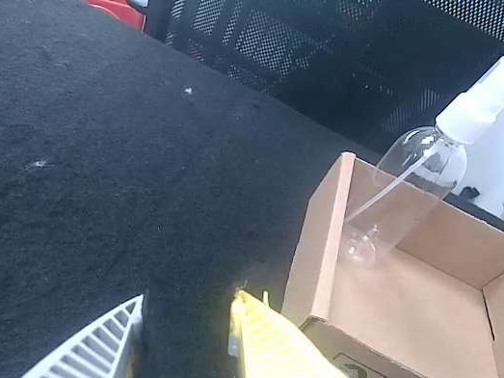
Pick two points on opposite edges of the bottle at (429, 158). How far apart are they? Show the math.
Physical size ≈ 3.8 cm
Endpoints: (404, 134), (455, 184)
Size in pixels = √((455 − 404)² + (184 − 134)²) = 71 px
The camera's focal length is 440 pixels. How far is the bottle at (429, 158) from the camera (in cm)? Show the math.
Depth = focal length × physical size / size in pixels = 440 × 3.8 / 71 = 23.5 cm
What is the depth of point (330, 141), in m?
0.370
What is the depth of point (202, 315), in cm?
22.2
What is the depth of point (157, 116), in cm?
31.5
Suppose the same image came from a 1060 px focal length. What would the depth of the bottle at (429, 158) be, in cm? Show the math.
Depth = focal length × physical size / size in pixels = 1060 × 3.8 / 71 = 56.7 cm
